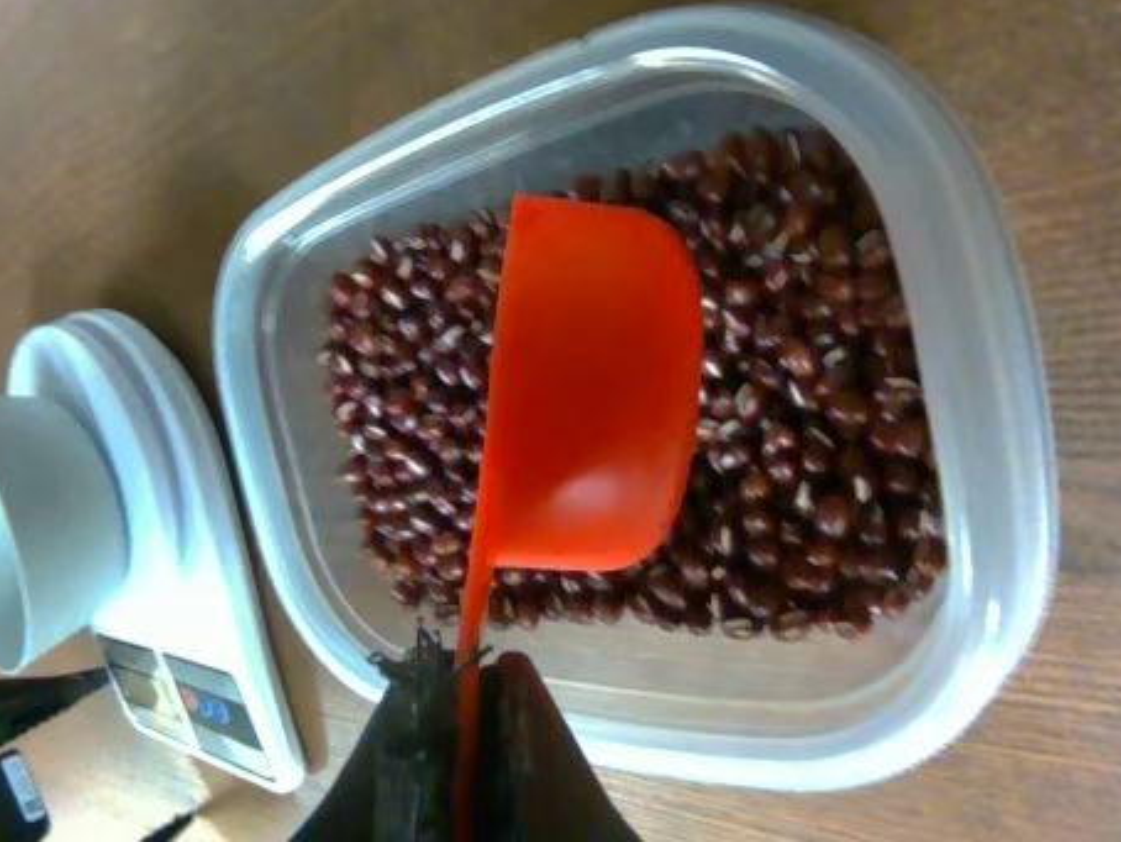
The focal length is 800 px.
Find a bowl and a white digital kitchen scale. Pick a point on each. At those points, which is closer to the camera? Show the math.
Bowl: pixel (766, 714), depth ~ 12.6 cm
White digital kitchen scale: pixel (179, 628), depth ~ 35.8 cm
Compare the depths: 12.6 < 35.8
Answer: bowl
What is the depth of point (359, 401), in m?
0.195
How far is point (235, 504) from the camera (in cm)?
34.4
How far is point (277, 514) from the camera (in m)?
0.195
